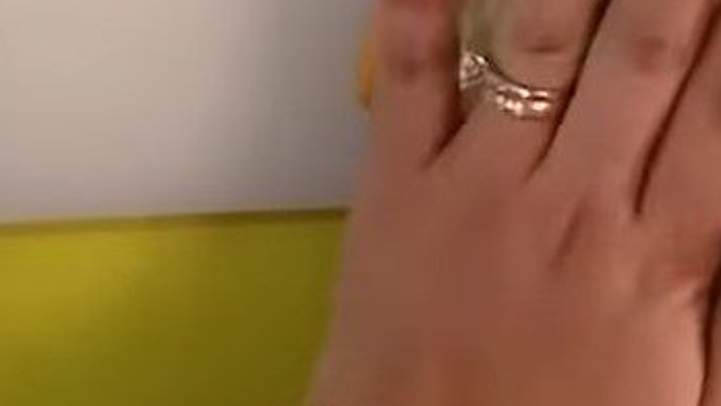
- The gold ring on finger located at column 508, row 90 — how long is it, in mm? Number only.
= 23
